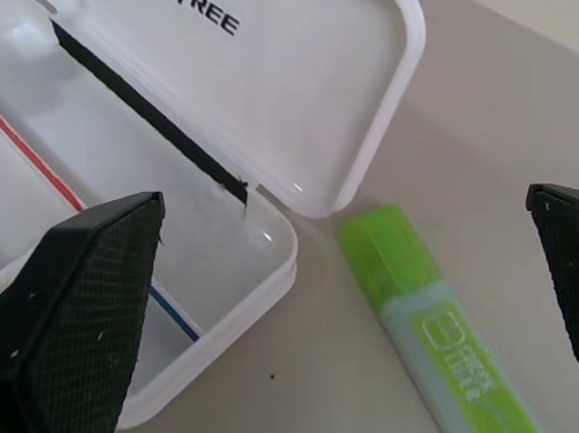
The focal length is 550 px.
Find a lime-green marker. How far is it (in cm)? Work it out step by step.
Location: (458, 351)
Edges: (416, 387), (481, 344)
Apparent size = √((481 − 416)² + (387 − 344)²) = 78 px
Actual size ≈ 2.5 cm
Depth = focal length × actual size / apparent size = 550 × 2.5 / 78 = 17.6 cm
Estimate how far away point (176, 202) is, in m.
0.212
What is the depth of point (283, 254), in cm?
20.1
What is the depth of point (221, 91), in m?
0.203
